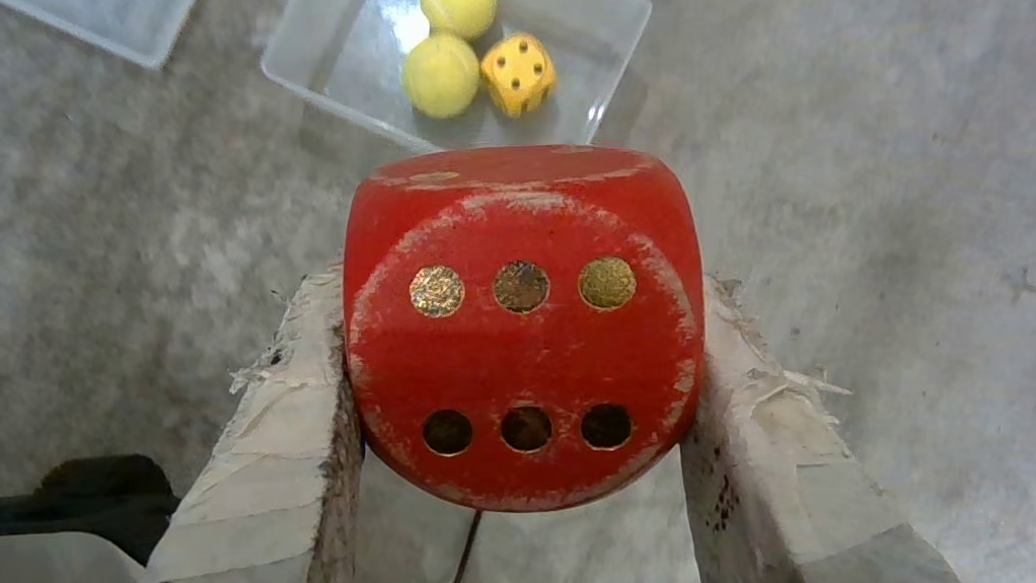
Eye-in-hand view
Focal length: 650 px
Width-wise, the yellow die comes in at 5 cm.
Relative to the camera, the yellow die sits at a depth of 53 cm.
